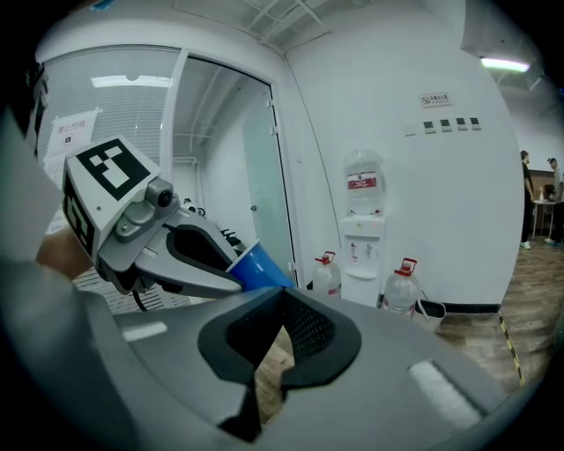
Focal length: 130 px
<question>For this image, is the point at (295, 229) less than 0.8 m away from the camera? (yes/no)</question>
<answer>No</answer>
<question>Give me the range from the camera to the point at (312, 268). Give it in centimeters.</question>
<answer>The depth is 143.5 cm.</answer>
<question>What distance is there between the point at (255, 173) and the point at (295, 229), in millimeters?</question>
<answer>About 939 mm apart.</answer>
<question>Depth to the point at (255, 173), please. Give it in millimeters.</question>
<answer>It's roughly 1646 mm from the lens.</answer>
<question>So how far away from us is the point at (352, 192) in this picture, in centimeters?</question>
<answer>I'd say 84.8 cm.</answer>
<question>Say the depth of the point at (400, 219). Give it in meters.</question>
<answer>Somewhere near 0.824 m.</answer>
